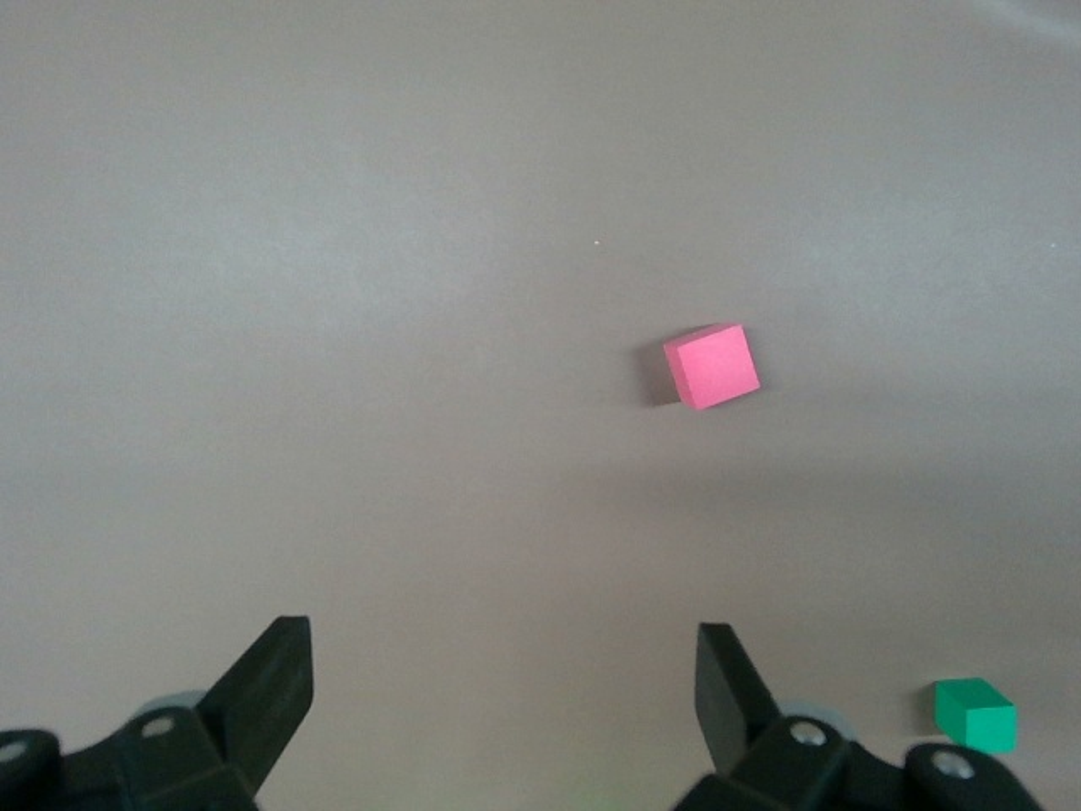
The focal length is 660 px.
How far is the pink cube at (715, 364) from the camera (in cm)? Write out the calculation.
Physical span ≈ 6.8 cm
Endpoints: (674, 378), (749, 353)
Apparent span = sqrt((749 - 674)^2 + (378 - 353)^2) = 79 px
Distance = focal length * physical span / apparent span = 660 * 6.8 / 79 = 56.8 cm
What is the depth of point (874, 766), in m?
0.105
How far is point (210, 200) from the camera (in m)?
0.596
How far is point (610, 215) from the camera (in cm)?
60.5
